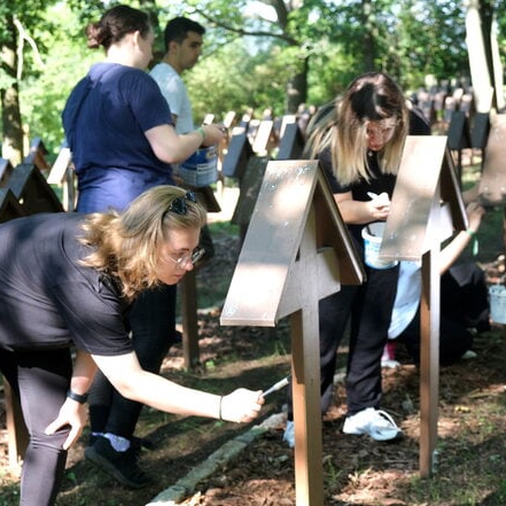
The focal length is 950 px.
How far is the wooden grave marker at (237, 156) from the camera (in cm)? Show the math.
Edges: (244, 128), (228, 178)
True size parallel to the image plane ≈ 35.2 cm
Size in pixels = √((244 − 228)² + (178 − 128)²) = 52 px
Distance = focal length × true size / size in pixels = 950 × 35.2 / 52 = 643.1 cm
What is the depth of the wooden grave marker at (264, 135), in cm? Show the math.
Edges: (265, 119), (258, 155)
True size parallel to the image plane ≈ 40.8 cm
Size in pixels = √((265 − 258)² + (155 − 119)²) = 37 px
Distance = focal length × true size / size in pixels = 950 × 40.8 / 37 = 1047.6 cm
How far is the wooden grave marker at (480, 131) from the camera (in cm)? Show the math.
Edges: (483, 113), (477, 149)
True size parallel to the image plane ≈ 24.3 cm
Size in pixels = √((483 − 477)² + (149 − 113)²) = 36 px
Distance = focal length × true size / size in pixels = 950 × 24.3 / 36 = 641.2 cm
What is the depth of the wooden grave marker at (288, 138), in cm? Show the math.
Edges: (296, 121), (288, 159)
True size parallel to the image plane ≈ 26.0 cm
Size in pixels = √((296 − 288)² + (159 − 121)²) = 39 px
Distance = focal length × true size / size in pixels = 950 × 26.0 / 39 = 633.3 cm
